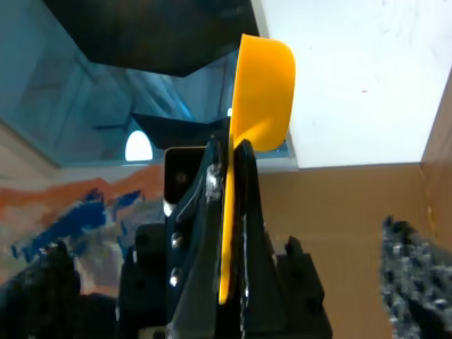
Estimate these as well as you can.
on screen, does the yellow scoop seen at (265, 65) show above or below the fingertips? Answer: above
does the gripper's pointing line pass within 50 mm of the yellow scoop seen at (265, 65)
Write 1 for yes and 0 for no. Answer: 1
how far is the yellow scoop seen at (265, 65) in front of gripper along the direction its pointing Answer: 98 mm
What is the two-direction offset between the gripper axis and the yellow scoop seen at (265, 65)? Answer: right: 23 mm and up: 28 mm
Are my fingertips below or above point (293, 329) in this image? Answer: above
